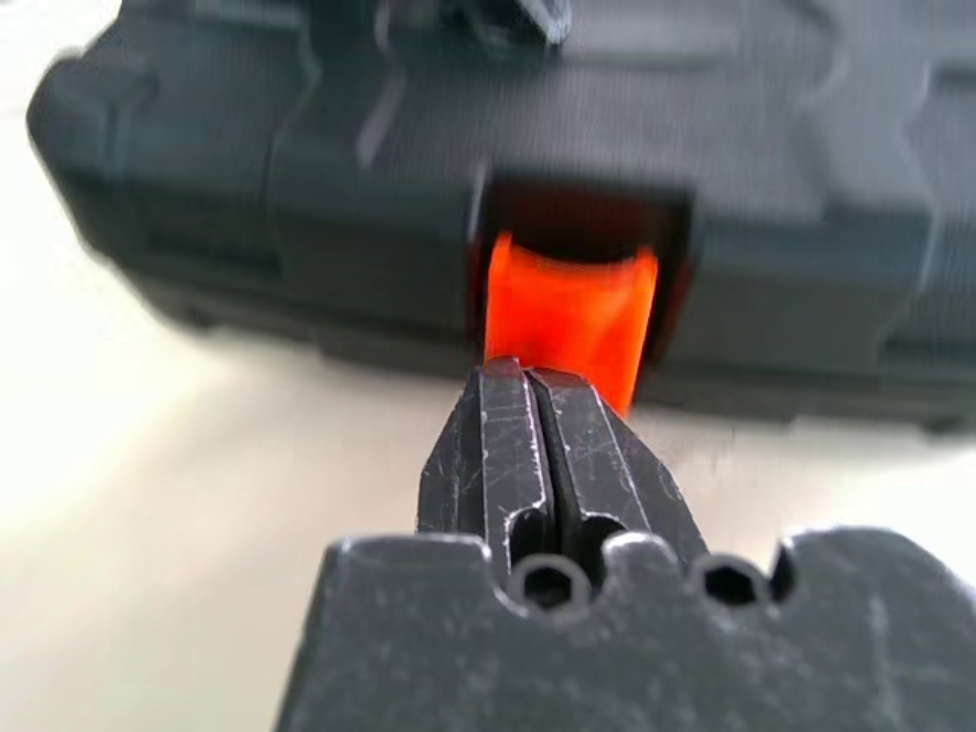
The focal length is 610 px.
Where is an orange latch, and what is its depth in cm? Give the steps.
Location: (565, 316)
Edge pixels: (487, 302), (645, 334)
Apparent span = √((645 − 487)² + (334 − 302)²) = 161 px
Physical span ≈ 2.8 cm
Distance = focal length × physical span / apparent span = 610 × 2.8 / 161 = 10.6 cm
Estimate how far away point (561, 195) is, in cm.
10.4
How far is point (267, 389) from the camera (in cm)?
15.0
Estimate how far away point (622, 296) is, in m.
0.100
